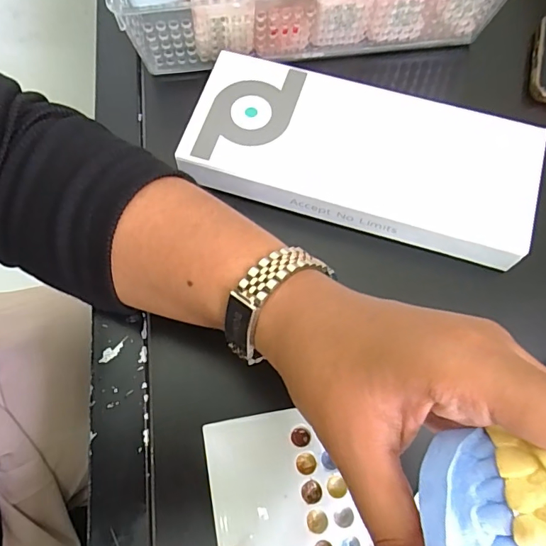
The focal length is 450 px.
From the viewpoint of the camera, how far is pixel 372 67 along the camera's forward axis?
13.85 inches

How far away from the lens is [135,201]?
0.21 metres

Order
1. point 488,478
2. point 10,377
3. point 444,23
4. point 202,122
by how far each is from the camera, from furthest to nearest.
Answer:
point 10,377, point 444,23, point 202,122, point 488,478

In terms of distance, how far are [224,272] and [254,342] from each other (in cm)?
3.2

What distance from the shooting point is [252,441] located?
0.24 meters

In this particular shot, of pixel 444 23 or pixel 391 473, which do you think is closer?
pixel 391 473

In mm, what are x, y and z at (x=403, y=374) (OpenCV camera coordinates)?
(40, 31, 135)

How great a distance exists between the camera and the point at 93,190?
0.21 m

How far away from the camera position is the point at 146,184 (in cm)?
21.4

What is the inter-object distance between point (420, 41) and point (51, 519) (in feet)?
1.56

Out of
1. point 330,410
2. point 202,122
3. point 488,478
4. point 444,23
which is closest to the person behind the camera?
point 488,478

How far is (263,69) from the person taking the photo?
0.996ft

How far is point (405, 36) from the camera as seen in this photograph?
0.33 metres

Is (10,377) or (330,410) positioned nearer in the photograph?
(330,410)

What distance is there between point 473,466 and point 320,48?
29.7 centimetres

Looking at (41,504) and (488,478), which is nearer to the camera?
(488,478)

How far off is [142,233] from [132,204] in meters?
0.02

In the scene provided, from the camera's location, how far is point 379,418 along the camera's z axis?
142mm

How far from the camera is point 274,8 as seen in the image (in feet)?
0.94

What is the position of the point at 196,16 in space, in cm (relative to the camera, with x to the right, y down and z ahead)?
(-4.9, -16.1, 29.0)

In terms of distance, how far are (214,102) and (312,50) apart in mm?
90

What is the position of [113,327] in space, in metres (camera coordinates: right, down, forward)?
(-0.095, 0.033, 0.264)

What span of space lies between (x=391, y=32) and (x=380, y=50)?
1.7 centimetres
